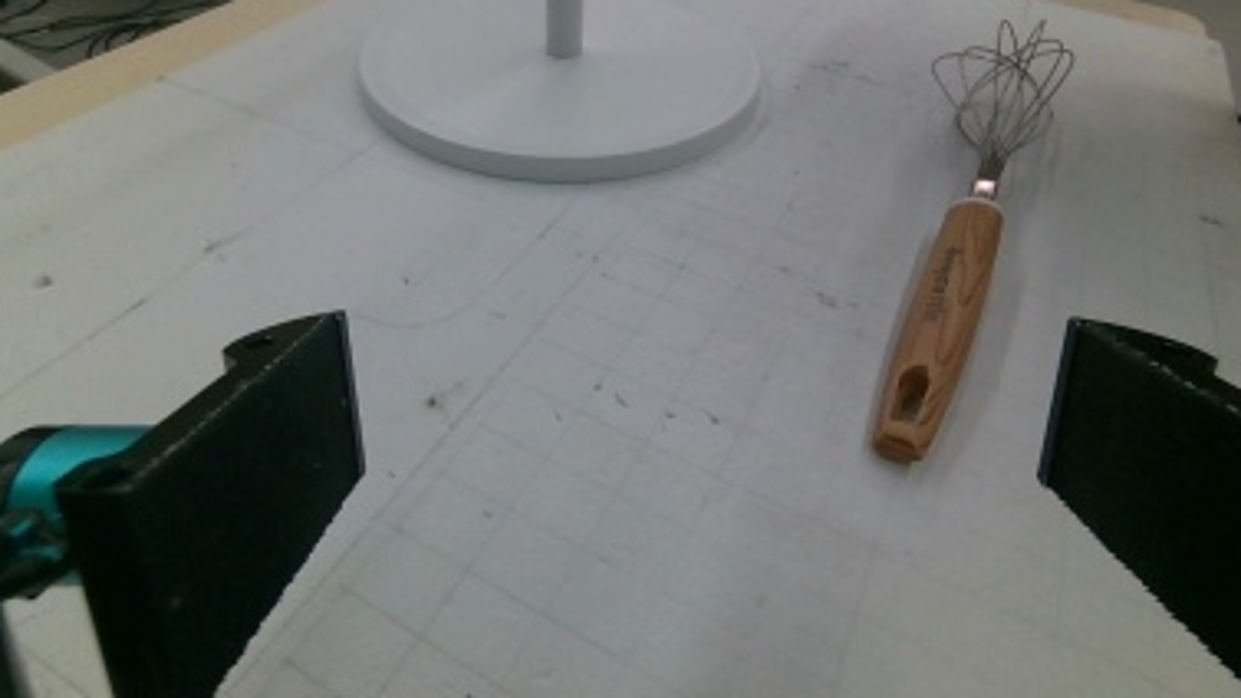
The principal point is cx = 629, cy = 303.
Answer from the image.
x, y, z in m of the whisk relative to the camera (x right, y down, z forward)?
(0.214, -0.129, 0.411)
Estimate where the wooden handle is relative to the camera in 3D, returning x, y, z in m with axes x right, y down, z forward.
(0.095, 0.018, 0.228)
